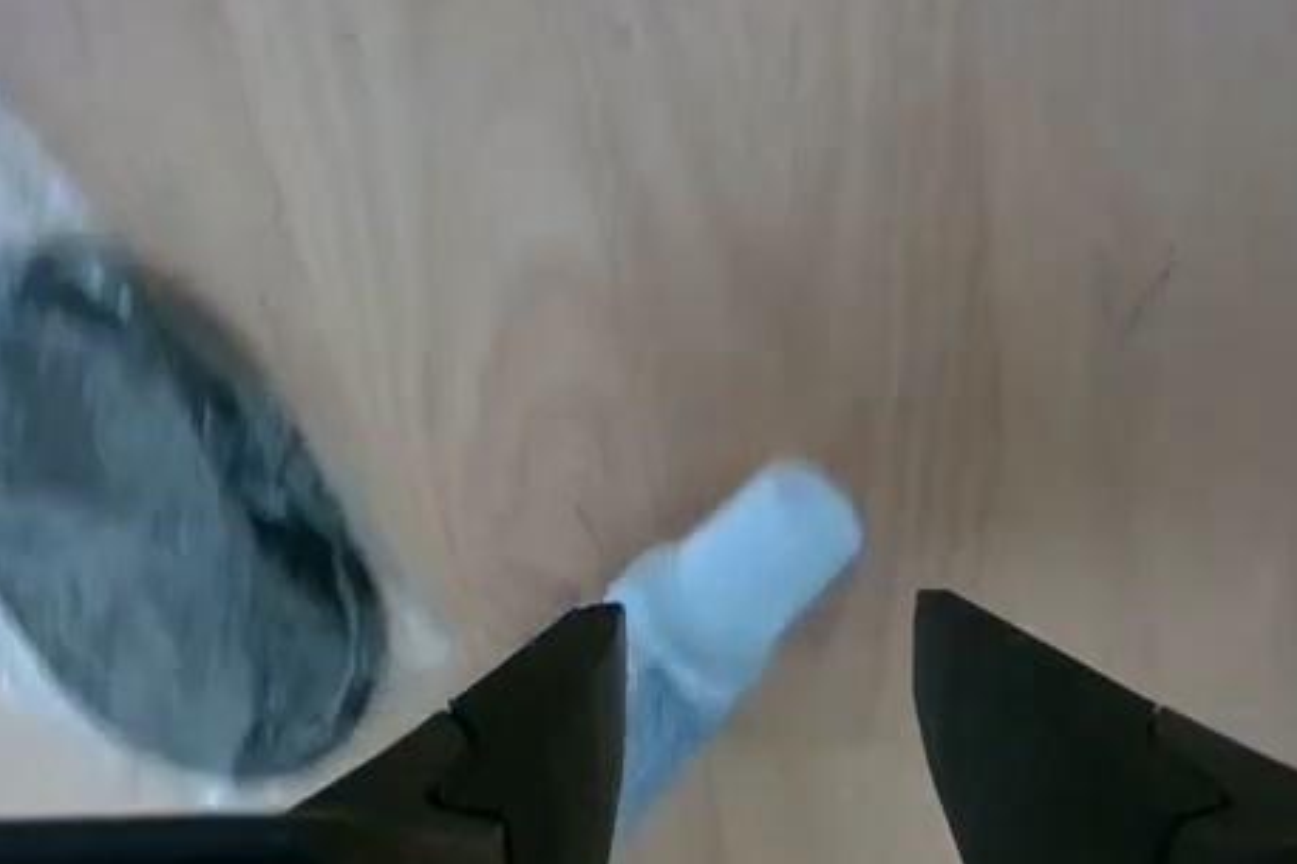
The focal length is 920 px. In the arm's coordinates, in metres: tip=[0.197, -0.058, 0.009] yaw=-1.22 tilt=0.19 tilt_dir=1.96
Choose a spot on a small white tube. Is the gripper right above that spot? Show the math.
Small white tube: at (723, 599)
Spot straight below the gripper: (778, 555)
Error right in the image ≈ -0.007 m
Error up in the image ≈ -0.006 m
Image right, in the arm's axes = (cos(yaw), sin(yaw)) = (cos(-1.22), sin(-1.22)) = (0.344, -0.939)
Image up, in the arm's axes = (-sin(yaw), cos(yaw)) = (0.939, 0.344)
Move = error right * image right + error up * image up = -0.007 * (0.344, -0.939) + (-0.006) * (0.939, 0.344) = (-0.008, 0.005) m
Goal = tip + move = (0.197, -0.058) + (-0.008, 0.005) = (0.189, -0.053) m
Length of the move = sqrt((-0.008)^2 + 0.005^2) = 0.009 m
Lined up (within 0.02 m)? 0.009 < 0.02, so yes
